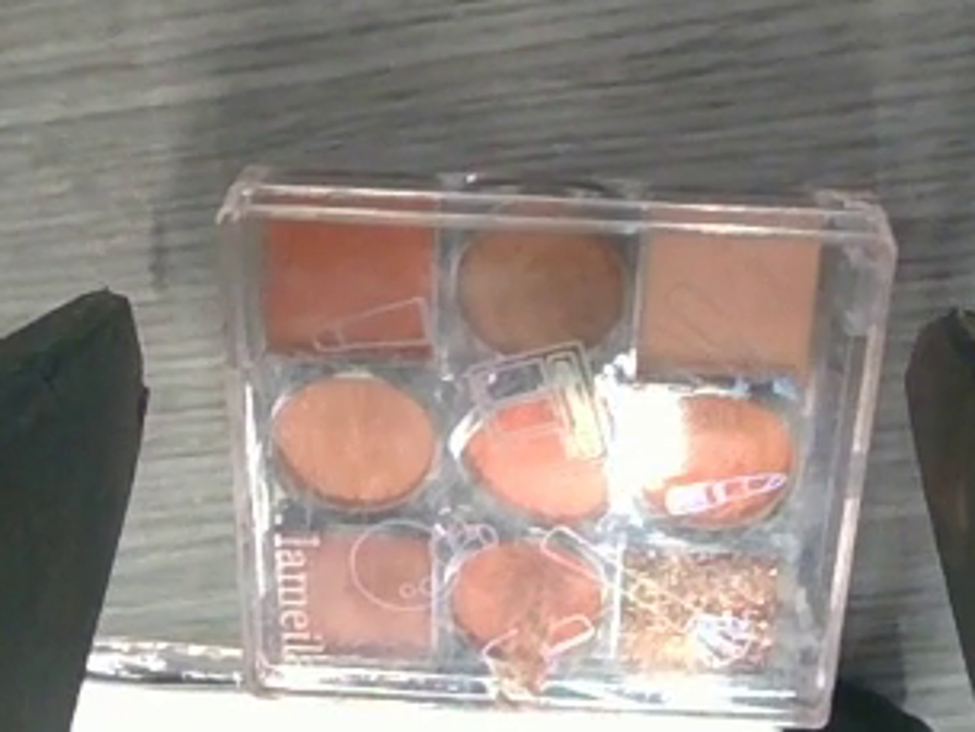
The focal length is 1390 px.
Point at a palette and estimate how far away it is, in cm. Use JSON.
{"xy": [551, 362], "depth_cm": 15.6}
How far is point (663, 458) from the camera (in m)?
0.159
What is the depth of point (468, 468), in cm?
16.0
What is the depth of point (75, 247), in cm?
15.6
